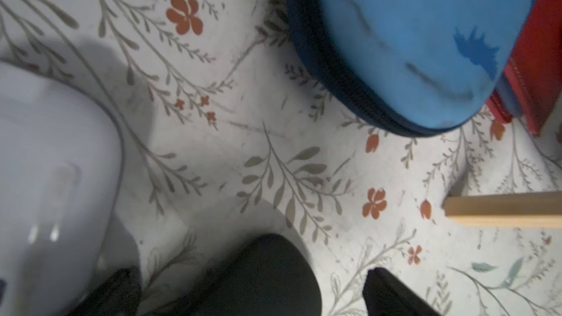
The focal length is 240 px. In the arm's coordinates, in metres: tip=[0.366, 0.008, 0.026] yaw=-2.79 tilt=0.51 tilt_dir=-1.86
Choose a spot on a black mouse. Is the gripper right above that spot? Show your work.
Black mouse: pixel (240, 300)
Where the gripper would land: (237, 259)
Offset right in the picture ≈ -0.005 m
Offset up in the picture ≈ -0.005 m
Picture right, in the arm's axes = (cos(yaw), sin(yaw)) = (cos(-2.79), sin(-2.79)) = (-0.939, -0.344)
Picture up, in the arm's axes = (-sin(yaw), cos(yaw)) = (0.344, -0.939)
Move = offset right × picture right + offset up × picture up = -0.005 × (-0.939, -0.344) + (-0.005) × (0.344, -0.939) = (0.003, 0.006) m
Target = tip + move = (0.366, 0.008) + (0.003, 0.006) = (0.369, 0.014) m
Length of the move = √(0.003² + 0.006²) = 0.007 m
Lined up (within 0.02 m)? 0.007 < 0.02, so yes
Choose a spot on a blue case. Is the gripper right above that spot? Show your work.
Blue case: pixel (425, 23)
Where the gripper would land: (237, 259)
Offset right in the picture ≈ 0.062 m
Offset up in the picture ≈ 0.092 m
Picture right, in the arm's axes = (cos(yaw), sin(yaw)) = (cos(-2.79), sin(-2.79)) = (-0.939, -0.344)
Picture up, in the arm's axes = (-sin(yaw), cos(yaw)) = (0.344, -0.939)
Move = offset right × picture right + offset up × picture up = 0.062 × (-0.939, -0.344) + 0.092 × (0.344, -0.939) = (-0.027, -0.108) m
Target = tip + move = (0.366, 0.008) + (-0.027, -0.108) = (0.339, -0.100) m
Length of the move = √((-0.027)² + (-0.108)²) = 0.111 m
Lined up (within 0.02 m)? 0.111 ≥ 0.02, so no
